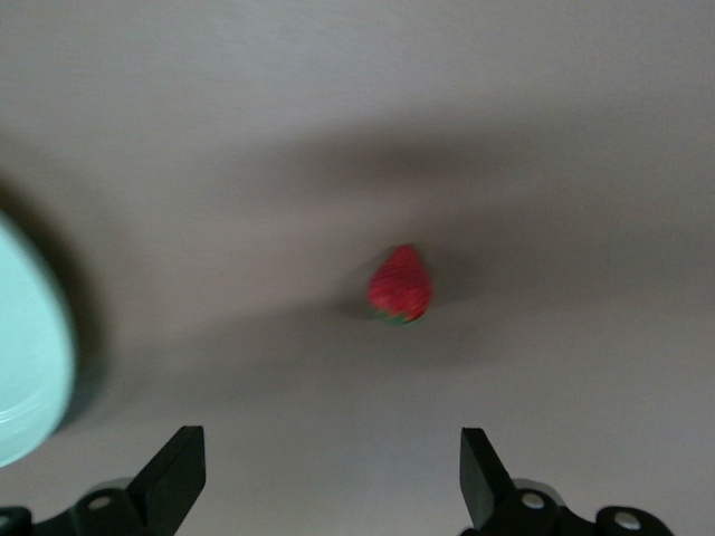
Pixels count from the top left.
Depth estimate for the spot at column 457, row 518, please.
~0.303 metres

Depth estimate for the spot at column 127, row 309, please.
~0.237 metres

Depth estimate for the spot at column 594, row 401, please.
~0.265 metres

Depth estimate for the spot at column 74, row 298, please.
~0.234 metres

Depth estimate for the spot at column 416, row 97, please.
~0.197 metres

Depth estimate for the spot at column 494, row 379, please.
~0.258 metres

